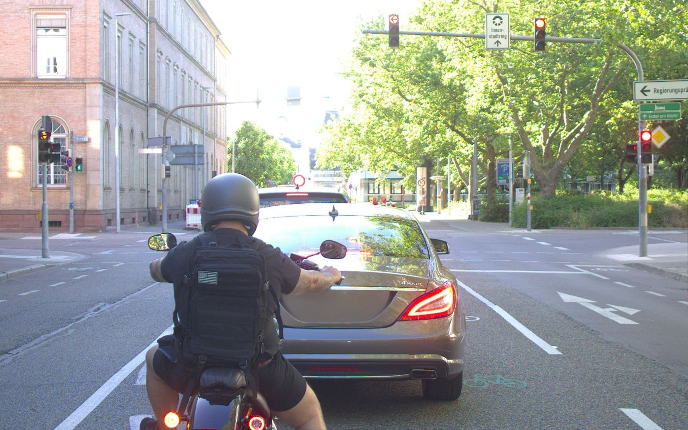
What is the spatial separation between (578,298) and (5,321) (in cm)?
842

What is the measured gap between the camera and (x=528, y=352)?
11941mm

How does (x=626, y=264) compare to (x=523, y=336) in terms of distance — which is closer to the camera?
(x=523, y=336)

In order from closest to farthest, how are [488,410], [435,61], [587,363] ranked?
[488,410], [587,363], [435,61]

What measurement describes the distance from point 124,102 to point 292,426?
155ft

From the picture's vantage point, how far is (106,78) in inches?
1895

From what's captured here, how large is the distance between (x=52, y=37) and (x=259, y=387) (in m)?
45.6

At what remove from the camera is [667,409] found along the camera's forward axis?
897 cm

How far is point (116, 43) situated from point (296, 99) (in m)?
7.77

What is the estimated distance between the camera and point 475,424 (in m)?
8.14

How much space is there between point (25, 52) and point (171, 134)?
50.6 ft

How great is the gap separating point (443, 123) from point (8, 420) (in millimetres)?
64513

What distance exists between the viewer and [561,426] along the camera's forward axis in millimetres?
8212

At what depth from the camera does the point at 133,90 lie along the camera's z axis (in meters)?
52.7

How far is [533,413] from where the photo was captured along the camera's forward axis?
861cm

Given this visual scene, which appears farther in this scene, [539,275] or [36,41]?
[36,41]

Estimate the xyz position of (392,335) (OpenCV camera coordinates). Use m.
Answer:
(0.33, 0.81, 7.95)

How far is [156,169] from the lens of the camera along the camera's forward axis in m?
60.0

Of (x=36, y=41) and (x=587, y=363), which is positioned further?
(x=36, y=41)

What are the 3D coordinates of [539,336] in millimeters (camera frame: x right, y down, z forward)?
(2156, 1360, 13357)

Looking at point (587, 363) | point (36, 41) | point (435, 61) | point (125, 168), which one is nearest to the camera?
point (587, 363)

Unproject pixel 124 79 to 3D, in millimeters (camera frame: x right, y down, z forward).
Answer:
(-9107, -5463, 51357)

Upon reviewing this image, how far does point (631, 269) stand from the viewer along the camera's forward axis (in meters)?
26.5
